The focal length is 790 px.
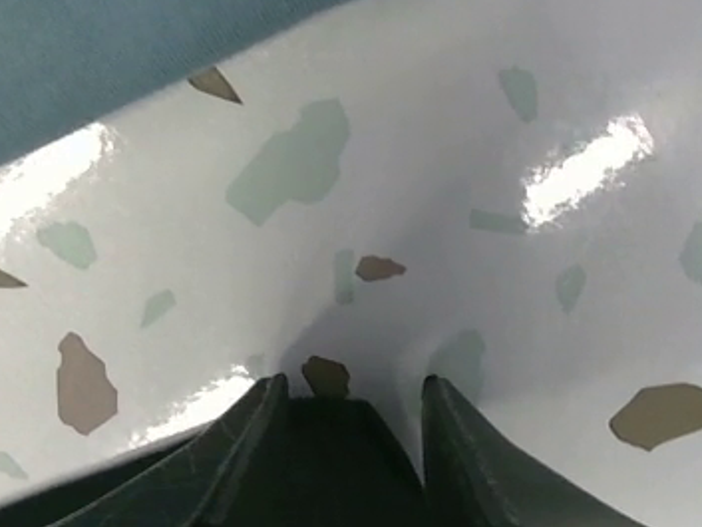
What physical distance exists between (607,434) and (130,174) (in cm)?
10.3

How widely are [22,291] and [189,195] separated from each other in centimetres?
3.9

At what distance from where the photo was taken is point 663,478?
0.155m

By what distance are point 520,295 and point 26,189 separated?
0.091 m

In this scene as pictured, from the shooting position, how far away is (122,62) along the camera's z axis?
110 mm

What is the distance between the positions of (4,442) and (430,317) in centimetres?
9.2

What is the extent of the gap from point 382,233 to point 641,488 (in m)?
0.076

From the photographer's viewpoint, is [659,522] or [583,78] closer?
[583,78]

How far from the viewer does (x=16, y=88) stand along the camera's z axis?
112 millimetres

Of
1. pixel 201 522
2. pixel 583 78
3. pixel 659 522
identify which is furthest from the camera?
pixel 659 522

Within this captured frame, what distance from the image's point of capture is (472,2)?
0.411 feet

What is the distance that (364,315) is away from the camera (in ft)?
0.478

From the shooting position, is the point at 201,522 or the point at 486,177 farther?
the point at 486,177

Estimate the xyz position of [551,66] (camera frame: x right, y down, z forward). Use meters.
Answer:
(0.033, -0.032, 0.128)

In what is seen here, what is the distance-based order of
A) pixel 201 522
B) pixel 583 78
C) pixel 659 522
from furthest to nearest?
pixel 659 522 > pixel 583 78 > pixel 201 522

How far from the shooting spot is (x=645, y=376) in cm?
14.7

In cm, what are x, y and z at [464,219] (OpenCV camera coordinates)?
(2.0, -0.8, 13.8)

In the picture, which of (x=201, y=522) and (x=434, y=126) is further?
(x=434, y=126)

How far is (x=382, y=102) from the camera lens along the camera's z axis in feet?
0.433

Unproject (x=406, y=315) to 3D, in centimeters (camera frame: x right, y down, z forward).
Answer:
(1.0, 1.0, 14.5)

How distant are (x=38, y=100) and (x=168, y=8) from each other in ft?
0.079

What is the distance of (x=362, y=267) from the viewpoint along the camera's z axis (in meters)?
0.143

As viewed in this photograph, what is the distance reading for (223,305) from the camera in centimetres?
14.7
